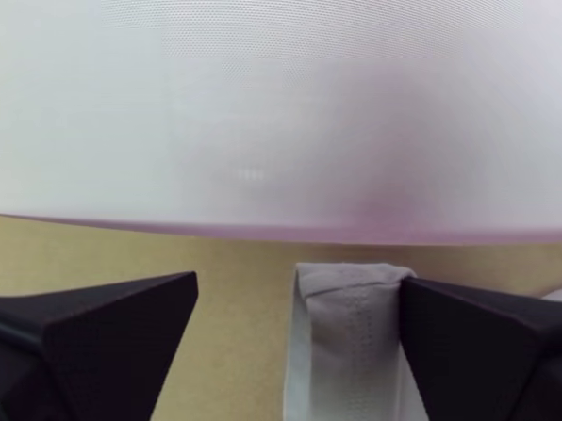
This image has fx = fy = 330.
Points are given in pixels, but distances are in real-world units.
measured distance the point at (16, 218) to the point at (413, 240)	321 millimeters
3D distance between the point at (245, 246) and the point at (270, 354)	75 millimeters
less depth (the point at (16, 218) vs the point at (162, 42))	The point at (162, 42)
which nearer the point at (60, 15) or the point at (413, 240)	The point at (60, 15)
